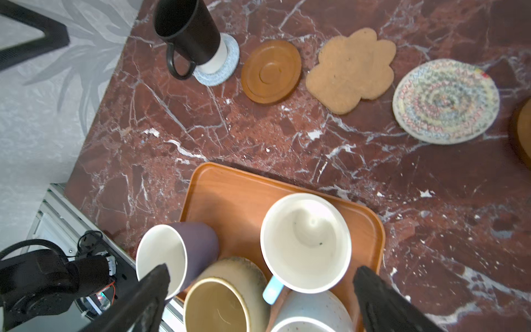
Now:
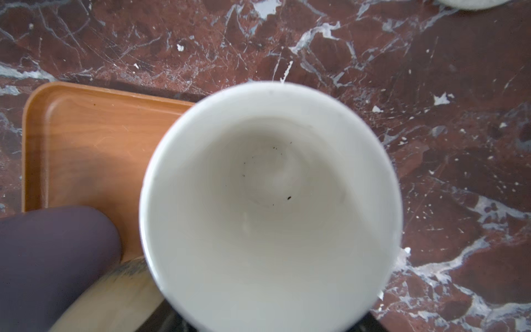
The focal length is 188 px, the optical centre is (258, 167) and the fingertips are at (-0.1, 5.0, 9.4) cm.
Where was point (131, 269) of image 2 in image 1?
[232, 259]
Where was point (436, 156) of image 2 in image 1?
[425, 231]
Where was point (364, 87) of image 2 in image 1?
[370, 180]
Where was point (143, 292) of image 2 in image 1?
[240, 268]
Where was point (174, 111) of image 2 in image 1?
[260, 181]
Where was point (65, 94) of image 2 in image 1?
[210, 167]
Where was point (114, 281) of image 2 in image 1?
[226, 262]
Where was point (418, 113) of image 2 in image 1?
[409, 200]
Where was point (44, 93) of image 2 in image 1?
[202, 166]
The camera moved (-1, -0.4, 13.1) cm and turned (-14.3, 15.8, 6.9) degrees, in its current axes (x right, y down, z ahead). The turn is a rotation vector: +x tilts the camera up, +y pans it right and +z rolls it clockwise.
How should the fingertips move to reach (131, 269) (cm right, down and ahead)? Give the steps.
Same point in image 1: (232, 259)
Lens distortion: small
With the camera's turn undone = (232, 259) rotated by (14.3, -15.8, -6.9) degrees = (189, 216)
Shift in x = 189 - 131 = 58 px
Pixels from centre = 189 - 258 = -69 px
Depth = (focal length × move right - pixels from centre × move ahead) / shift = (188 × (-1) - (-69) × 13.1) / 58 = (-188 - (-903.9)) / 58 = 715.9 / 58 = 12.3 cm
Right of the camera ≈ -8.3 cm
Down from the camera ≈ 6.3 cm
Offset = (right, down, depth) - fingertips = (-8.3, 6.3, 12.3) - (-0.1, 5.0, 9.4) = (-8.2, 1.3, 2.9) cm
Would the fingertips close on that exact spot? no
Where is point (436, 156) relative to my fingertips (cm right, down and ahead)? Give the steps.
Same point in image 1: (425, 231)
Lens distortion: small
With the camera's turn undone = (425, 231) rotated by (14.3, -15.8, -6.9) degrees = (348, 162)
Shift in x = 348 - 436 = -88 px
Pixels from centre = 348 - 258 = 90 px
Depth = (focal length × move right - pixels from centre × move ahead) / shift = (188 × (-1) - 90 × 13.1) / (-88) = (-188 - 1179) / (-88) = -1367 / (-88) = 15.5 cm
Right of the camera = (x - centre x) × depth / focal length = (436 - 258) × 15.5 / 188 = 14.7 cm
Down from the camera = (y - centre y) × depth / focal length = (156 - 167) × 15.5 / 188 = -0.9 cm
Offset = (right, down, depth) - fingertips = (14.7, -0.9, 15.5) - (-0.1, 5.0, 9.4) = (14.8, -5.9, 6.1) cm
Would the fingertips close on that exact spot? no
